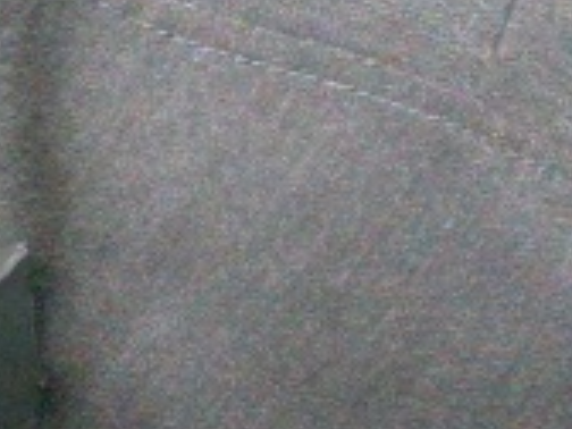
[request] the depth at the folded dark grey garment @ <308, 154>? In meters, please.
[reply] It's about 0.112 meters away.
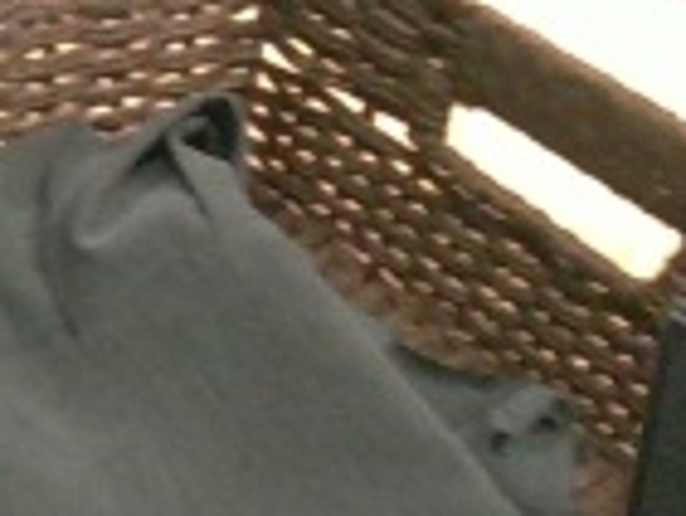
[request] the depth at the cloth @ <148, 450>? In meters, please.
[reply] It's about 0.271 meters away.
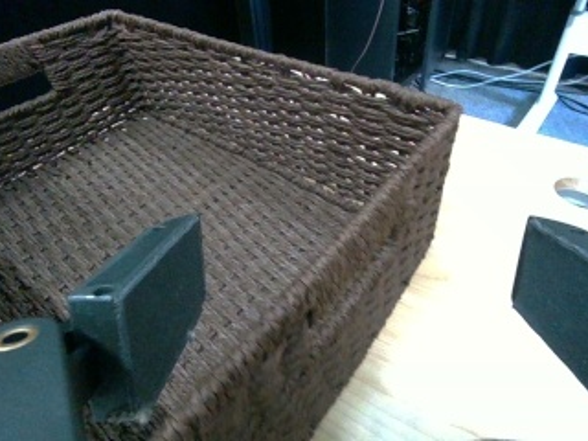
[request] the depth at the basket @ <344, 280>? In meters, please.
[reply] It's about 0.169 meters away.
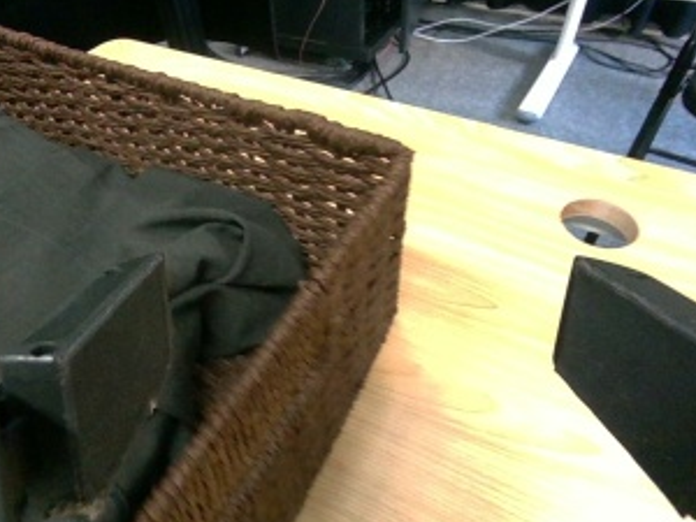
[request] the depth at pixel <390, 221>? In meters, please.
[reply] It's about 0.216 meters away.
